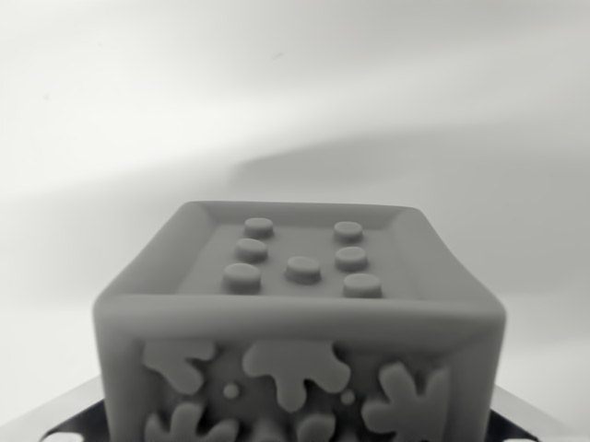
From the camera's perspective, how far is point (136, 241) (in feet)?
0.509

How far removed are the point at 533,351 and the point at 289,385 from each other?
5.07 inches

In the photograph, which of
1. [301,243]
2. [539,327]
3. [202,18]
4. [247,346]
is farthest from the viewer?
[539,327]

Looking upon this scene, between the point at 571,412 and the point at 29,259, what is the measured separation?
0.200 meters

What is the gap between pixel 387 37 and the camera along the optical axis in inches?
5.35

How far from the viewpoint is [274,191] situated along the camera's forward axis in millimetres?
149

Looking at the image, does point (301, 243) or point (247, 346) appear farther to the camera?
point (301, 243)

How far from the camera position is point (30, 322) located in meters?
0.165

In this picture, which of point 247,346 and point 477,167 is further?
point 477,167

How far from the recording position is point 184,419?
72mm

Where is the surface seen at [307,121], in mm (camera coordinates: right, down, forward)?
(2, -31, 143)

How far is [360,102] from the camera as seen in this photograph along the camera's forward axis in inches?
5.56

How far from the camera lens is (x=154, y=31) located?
0.136 m

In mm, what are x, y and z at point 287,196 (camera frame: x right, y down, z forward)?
(-5, -8, 150)

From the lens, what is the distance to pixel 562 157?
14.6 cm

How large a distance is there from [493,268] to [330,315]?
10.7cm

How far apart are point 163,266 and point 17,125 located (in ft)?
0.325

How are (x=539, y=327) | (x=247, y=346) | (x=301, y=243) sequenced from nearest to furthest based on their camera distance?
(x=247, y=346)
(x=301, y=243)
(x=539, y=327)

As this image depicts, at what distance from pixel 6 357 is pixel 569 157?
0.202 meters

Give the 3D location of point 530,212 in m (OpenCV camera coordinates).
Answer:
(0.074, -0.003, 0.151)

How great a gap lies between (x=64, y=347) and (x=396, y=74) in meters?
0.146

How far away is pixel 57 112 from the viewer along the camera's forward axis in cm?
14.3
